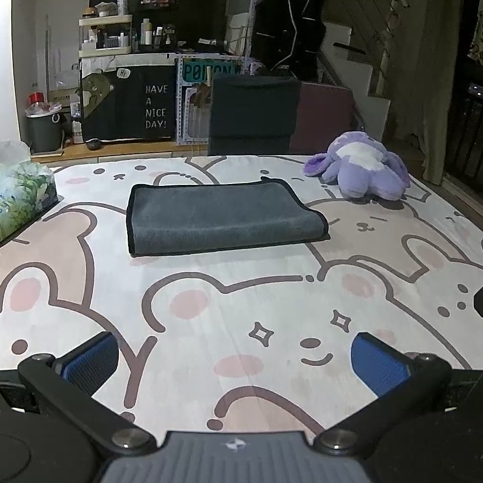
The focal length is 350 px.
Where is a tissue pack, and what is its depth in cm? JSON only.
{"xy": [11, 190], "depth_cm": 46.3}
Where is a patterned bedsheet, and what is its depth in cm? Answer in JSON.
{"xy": [239, 340], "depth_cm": 37.4}
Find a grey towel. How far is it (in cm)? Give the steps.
Pixel: (168, 220)
Opposite edges: (126, 221), (313, 210)
Span in the image = √((313 - 126)² + (221 - 210)²) = 187 px
Real span ≈ 30.1 cm
Distance from the camera = focal length · real span / span in the image = 350 · 30.1 / 187 = 56.3 cm
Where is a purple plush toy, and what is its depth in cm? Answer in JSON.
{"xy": [357, 162], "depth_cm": 67.7}
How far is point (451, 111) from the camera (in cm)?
260.5
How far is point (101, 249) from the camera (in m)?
0.481
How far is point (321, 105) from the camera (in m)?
2.012
